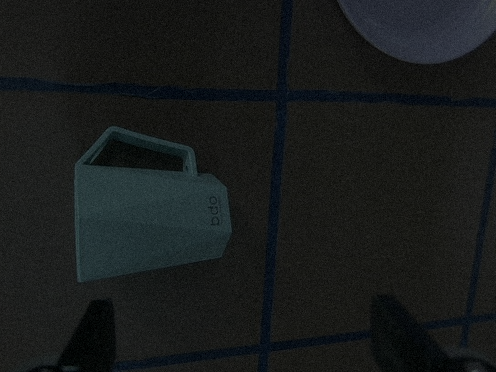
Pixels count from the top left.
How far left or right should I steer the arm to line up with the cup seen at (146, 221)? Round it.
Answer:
5 cm left
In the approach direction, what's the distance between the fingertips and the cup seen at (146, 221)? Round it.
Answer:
around 12 cm
